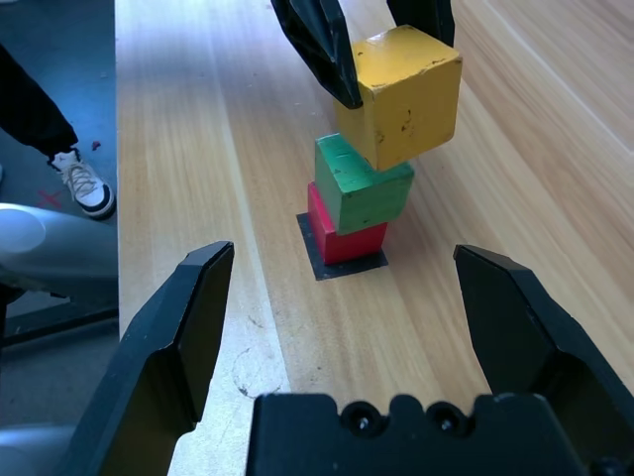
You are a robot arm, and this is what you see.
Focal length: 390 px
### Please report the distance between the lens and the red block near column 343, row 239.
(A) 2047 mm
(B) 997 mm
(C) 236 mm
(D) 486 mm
C

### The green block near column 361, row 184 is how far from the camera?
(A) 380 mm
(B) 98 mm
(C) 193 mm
C

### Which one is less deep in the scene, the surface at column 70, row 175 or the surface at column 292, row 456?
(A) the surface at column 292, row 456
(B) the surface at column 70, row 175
A

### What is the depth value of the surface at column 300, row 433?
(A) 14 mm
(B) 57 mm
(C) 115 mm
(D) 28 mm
B

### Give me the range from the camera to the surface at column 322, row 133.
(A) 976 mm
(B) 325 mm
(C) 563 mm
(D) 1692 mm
B

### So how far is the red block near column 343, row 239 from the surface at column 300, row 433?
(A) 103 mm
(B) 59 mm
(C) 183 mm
C

